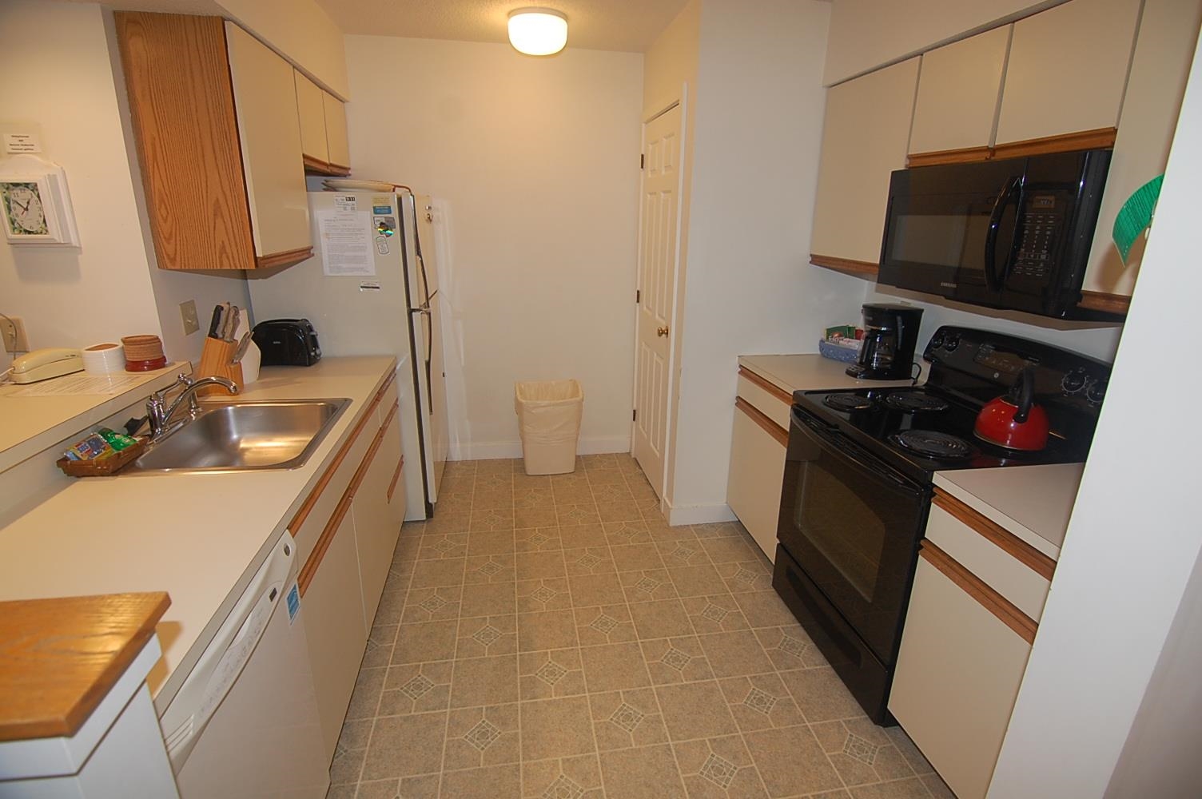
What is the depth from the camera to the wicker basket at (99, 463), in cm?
139.6
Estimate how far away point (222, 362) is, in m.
1.950
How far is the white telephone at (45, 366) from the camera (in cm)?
165.7
